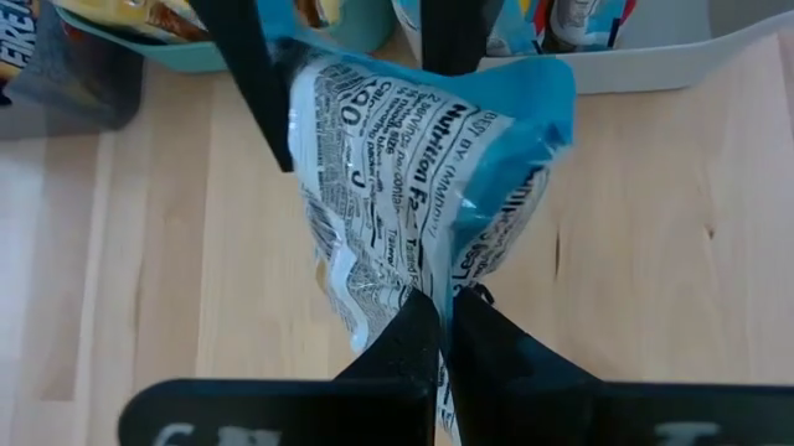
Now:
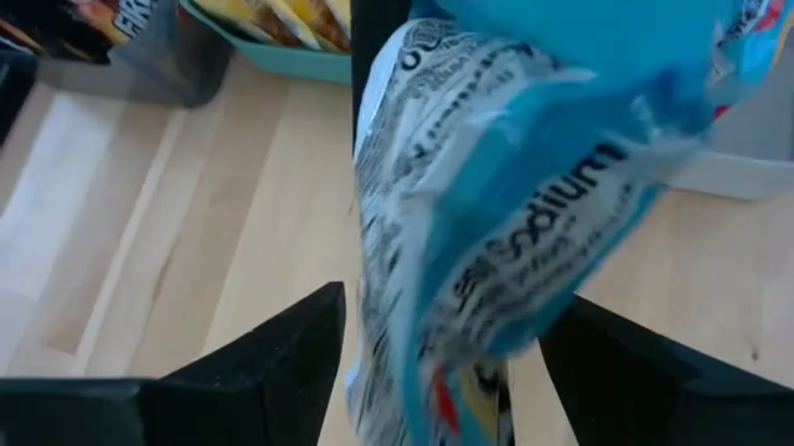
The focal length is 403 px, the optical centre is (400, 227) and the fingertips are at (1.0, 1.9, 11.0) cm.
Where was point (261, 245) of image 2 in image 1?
[225, 249]
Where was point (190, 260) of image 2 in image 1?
[161, 281]
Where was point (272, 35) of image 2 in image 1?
[175, 32]
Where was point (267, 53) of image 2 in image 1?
[177, 54]
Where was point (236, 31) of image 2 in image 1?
[136, 37]
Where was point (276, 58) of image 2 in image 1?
[188, 57]
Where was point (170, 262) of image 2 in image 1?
[142, 289]
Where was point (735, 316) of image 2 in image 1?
[687, 200]
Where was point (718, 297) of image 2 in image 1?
[670, 186]
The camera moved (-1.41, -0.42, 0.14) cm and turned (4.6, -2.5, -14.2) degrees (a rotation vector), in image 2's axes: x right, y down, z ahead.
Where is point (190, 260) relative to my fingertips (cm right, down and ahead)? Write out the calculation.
In image 1: (161, 281)
Lens distortion: small, but there's too little parallax to triangulate reliably
Depth ≈ 29.0 cm
Right of the camera ≈ -15.3 cm
Down from the camera ≈ 2.4 cm
From the fingertips = (right, down, depth) − fingertips = (-15.3, 2.4, 29.0) − (1.0, 1.9, 11.0) = (-16.3, 0.5, 18.0) cm
Between the fingers? no
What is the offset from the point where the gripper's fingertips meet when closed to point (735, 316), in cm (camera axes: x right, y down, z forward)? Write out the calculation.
In image 1: (687, 200)
Lens distortion: small
Without the rotation = (687, 200) rotated by (-4.6, 2.5, 14.2) degrees = (709, 308)
Shift in x = 709 − 735 = -26 px
Pixels from centre = 709 − 400 = 309 px
Depth = (focal length × move right − pixels from centre × move ahead) ÷ shift = (403 × (-1.41) − 309 × 0.14) ÷ (-26) = (-568.23 − 43.26) ÷ (-26) = -611.49 ÷ (-26) = 23.5 cm
Right of the camera ≈ 19.8 cm
Down from the camera ≈ 5.3 cm
From the fingertips = (right, down, depth) − fingertips = (19.8, 5.3, 23.5) − (1.0, 1.9, 11.0) = (18.8, 3.4, 12.5) cm
Between the fingers? no
